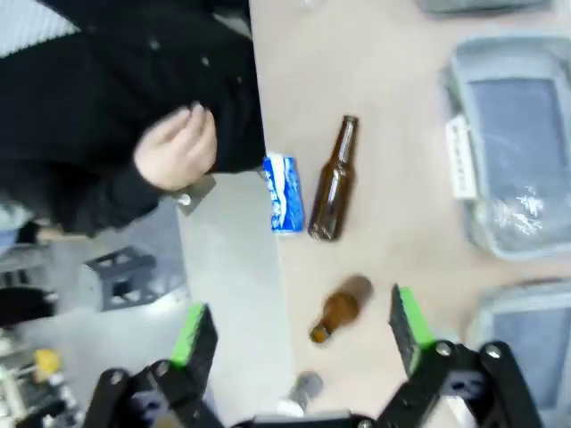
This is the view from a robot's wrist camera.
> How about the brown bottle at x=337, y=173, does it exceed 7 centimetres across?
Nope.
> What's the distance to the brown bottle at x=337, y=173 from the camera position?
460 millimetres.
